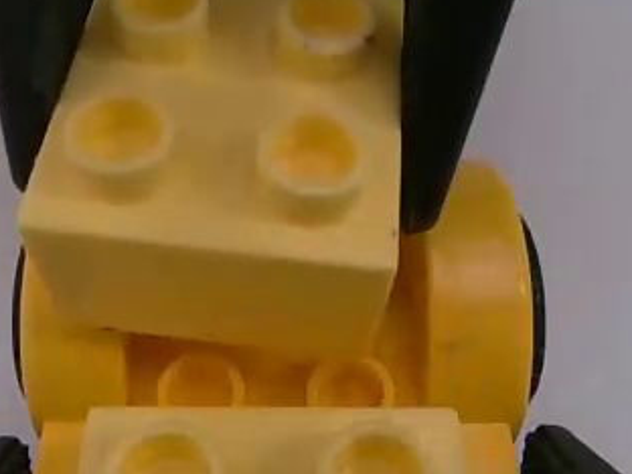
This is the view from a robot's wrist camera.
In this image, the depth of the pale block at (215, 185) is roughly 7 cm.
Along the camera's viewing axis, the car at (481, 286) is 9 cm out.
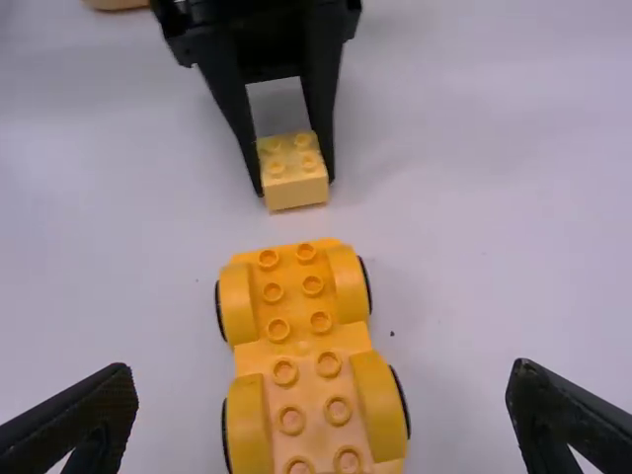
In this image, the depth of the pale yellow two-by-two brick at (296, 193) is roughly 20 cm.
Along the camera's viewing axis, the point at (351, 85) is 27 cm out.
